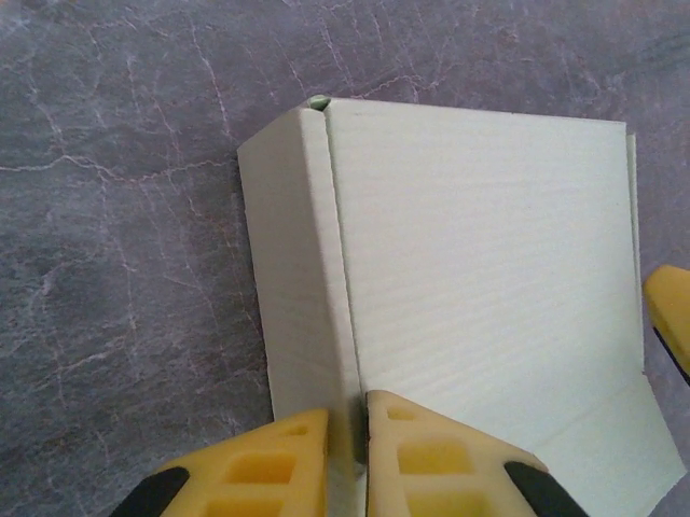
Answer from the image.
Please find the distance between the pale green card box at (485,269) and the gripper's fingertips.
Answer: 5.5 cm.
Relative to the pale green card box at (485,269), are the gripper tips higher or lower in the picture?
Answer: Lower.
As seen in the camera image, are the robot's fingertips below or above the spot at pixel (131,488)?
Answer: Above.
